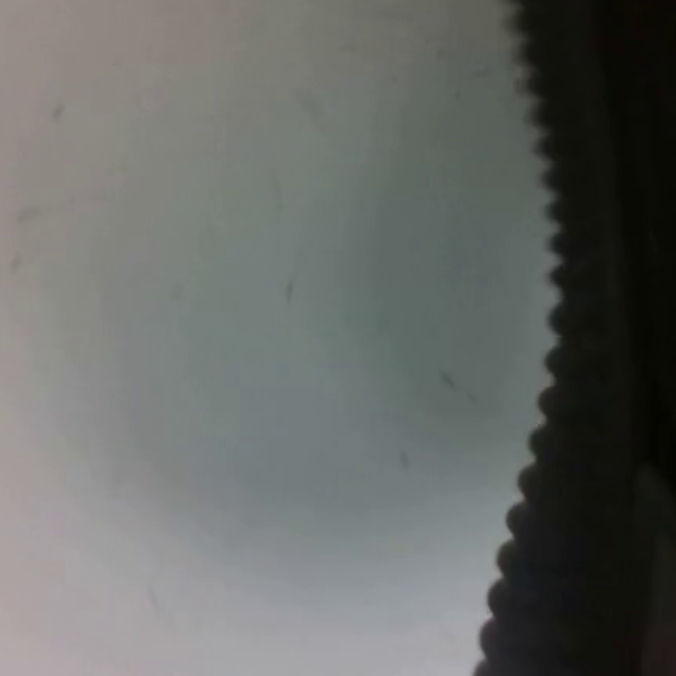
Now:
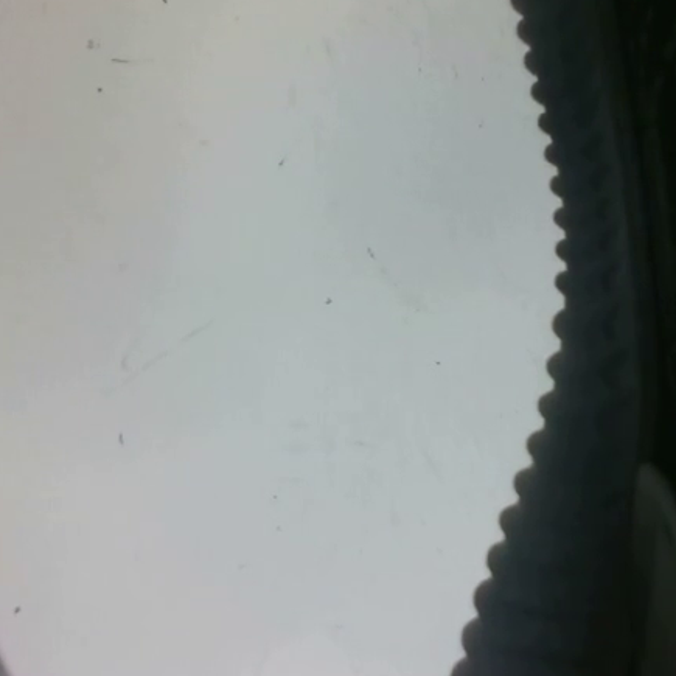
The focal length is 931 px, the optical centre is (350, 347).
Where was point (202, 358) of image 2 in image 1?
[246, 585]
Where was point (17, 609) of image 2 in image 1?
out of view
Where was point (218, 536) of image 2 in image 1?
out of view
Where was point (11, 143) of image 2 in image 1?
out of view
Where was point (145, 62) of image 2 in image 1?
[50, 208]
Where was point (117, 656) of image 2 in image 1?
out of view
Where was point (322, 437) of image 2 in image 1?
[435, 651]
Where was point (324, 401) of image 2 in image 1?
[424, 604]
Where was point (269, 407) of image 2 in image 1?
[352, 629]
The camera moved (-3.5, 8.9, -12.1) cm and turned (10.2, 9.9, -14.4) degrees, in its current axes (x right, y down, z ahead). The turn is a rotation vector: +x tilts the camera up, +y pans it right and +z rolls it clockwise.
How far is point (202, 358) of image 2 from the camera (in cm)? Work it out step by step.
Match in image 1: (246, 585)
Lens distortion: small
Corrected for the turn = (246, 585) rotated by (-10.2, -9.9, 14.4) degrees = (-18, 726)
Shift in y = 726 - 358 = 368 px
Pixels from centre = 726 - 347 = 379 px
Depth = (focal length * move down - pixels from centre * move ahead) / shift = (931 * 8.9 - 379 * (-12.1)) / 368 = (8285.9 - (-4585.9)) / 368 = 12871.8 / 368 = 35.0 cm
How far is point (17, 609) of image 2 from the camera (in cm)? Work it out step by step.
Match in image 1: out of view, so can't triangulate
Depth ≈ 34.2 cm
